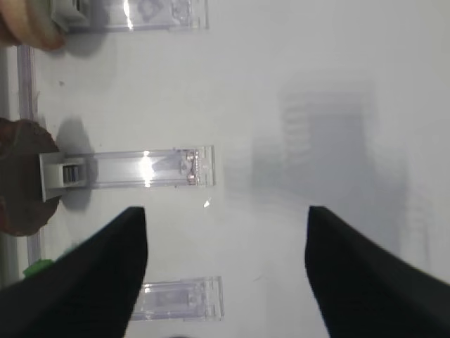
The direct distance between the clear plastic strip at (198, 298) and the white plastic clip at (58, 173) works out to 17.0 centimetres.
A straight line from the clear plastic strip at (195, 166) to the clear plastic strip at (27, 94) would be 17.1 centimetres long.
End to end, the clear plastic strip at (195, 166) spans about 12.0 centimetres.
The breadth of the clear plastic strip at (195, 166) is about 3.3 centimetres.
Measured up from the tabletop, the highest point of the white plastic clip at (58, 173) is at 4.7 centimetres.
